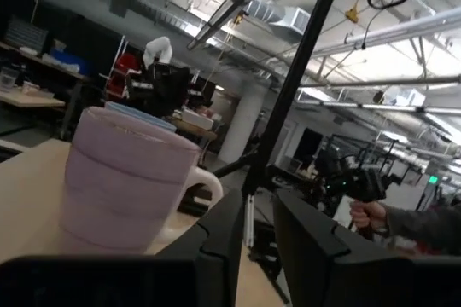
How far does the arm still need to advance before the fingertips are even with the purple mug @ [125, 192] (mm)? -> 66
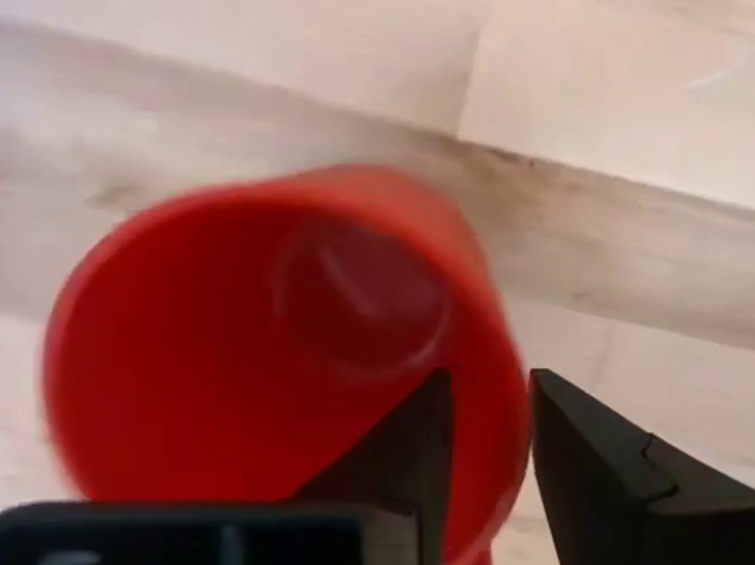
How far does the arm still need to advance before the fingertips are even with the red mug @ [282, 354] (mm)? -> 44
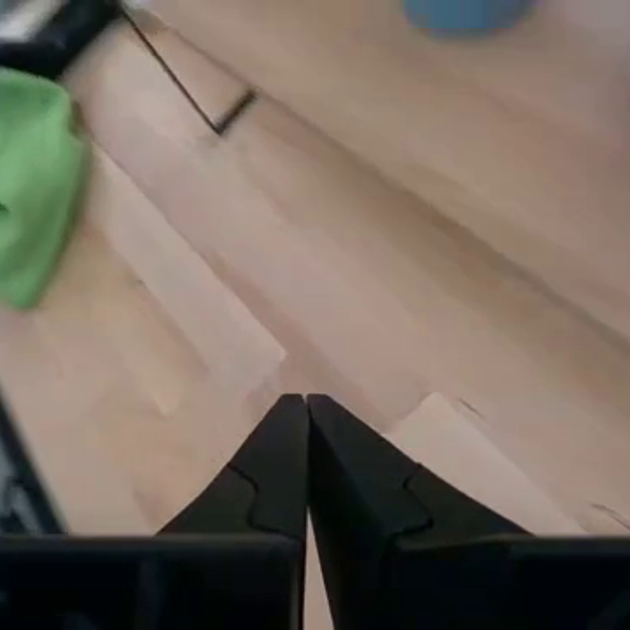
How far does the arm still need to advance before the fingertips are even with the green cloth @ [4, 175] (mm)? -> 386
